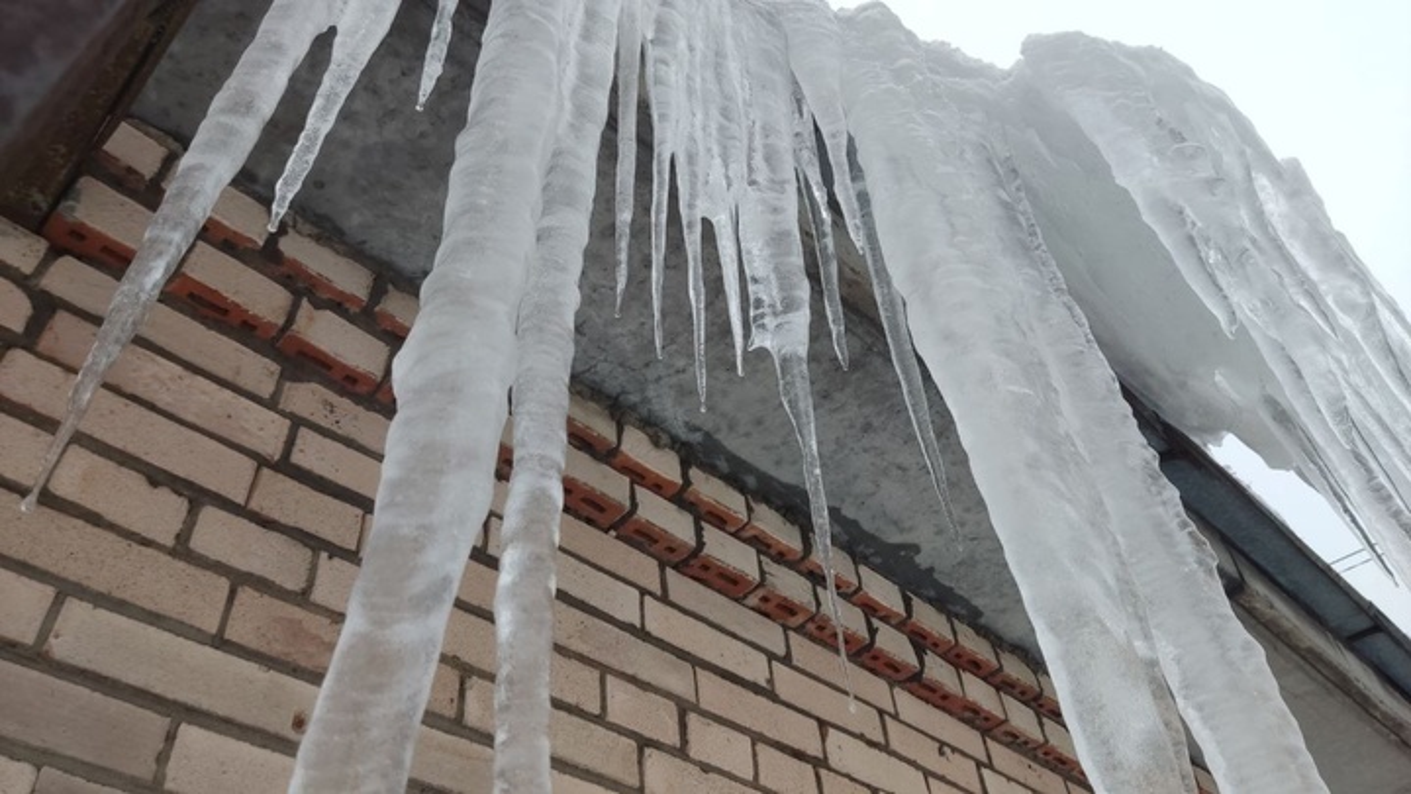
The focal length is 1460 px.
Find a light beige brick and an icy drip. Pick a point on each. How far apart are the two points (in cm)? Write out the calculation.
Light beige brick: at (179, 669), depth ≈ 114.1 cm
Icy drip: at (1163, 553), depth ≈ 104.4 cm
Difference across the image ≈ 74.6 cm
Depth difference = 114.1 - 104.4 = 9.7 cm
Straight-line distance = √(difference across the image² + depth difference²) = √(74.6² + 9.7²) = 75.2 cm
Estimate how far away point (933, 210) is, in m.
1.247
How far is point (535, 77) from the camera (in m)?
1.018
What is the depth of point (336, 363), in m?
1.432
